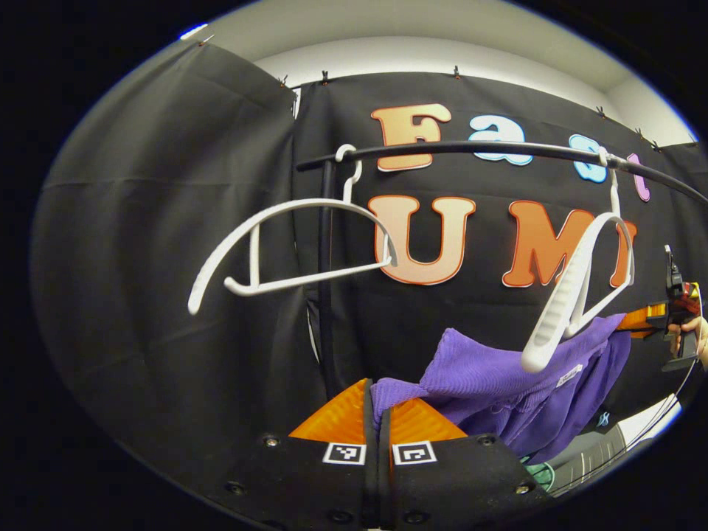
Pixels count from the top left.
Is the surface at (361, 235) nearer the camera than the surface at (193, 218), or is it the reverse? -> The surface at (193, 218).
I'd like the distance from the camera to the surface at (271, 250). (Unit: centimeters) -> 69.4cm.
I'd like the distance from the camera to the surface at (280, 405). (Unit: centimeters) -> 66.6cm.
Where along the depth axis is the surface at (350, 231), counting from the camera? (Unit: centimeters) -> 79.5cm.
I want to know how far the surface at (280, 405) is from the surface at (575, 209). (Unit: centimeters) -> 129.4cm.
